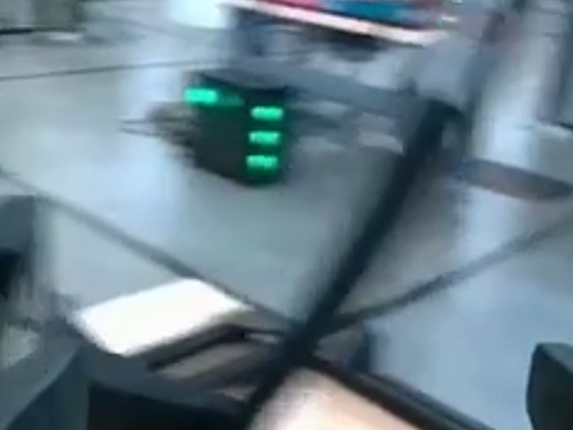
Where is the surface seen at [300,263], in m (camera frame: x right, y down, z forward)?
(0.046, 0.183, 3.033)

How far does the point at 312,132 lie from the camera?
409.8 cm

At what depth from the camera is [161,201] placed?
11.360ft

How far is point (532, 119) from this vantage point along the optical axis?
5.218 m

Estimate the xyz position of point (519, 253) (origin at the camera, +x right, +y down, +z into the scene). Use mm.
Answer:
(960, 161, 3378)

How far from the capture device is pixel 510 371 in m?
2.484

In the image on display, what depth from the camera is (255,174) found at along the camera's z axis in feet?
12.318

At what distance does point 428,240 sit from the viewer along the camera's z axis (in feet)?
11.100

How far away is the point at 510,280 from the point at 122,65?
10.592ft

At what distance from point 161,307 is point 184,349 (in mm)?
100

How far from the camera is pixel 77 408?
9.9 cm

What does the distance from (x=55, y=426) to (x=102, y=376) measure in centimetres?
16.6

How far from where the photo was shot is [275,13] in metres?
3.778

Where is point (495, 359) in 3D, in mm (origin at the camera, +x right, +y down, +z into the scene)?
(649, 454, 2539)

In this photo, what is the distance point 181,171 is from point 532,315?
1.761 m

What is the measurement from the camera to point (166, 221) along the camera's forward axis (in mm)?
3268
